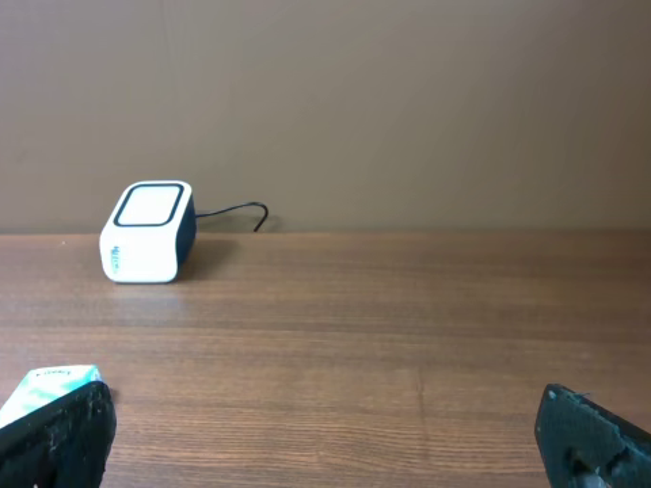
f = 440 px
What's the distance from my viewpoint to the point at column 198, row 179? Reply in plain English.

24.4 inches from the camera.

Looking at this photo, what's the depth of the point at column 223, row 222? Reply in plain English.

Depth: 25.5 inches.

Based on this photo, what's the distance between the point at column 223, row 222 and the point at column 421, row 438? Reply in plain English.

I'd say 17.1 inches.

quick check: the point at column 421, row 438 or the point at column 33, row 110 closer to cam? Reply in plain English.

The point at column 421, row 438 is the nearer one.

What is the distance between the camera and the point at column 3, row 250? Reply in plain English.

It's about 23.8 inches away.

What's the depth to the point at column 643, row 259? Reply in plain English.

21.3 inches.

What's the distance from my viewpoint to the point at column 471, row 98? Reply in plain English.

Roughly 22.0 inches from the viewpoint.

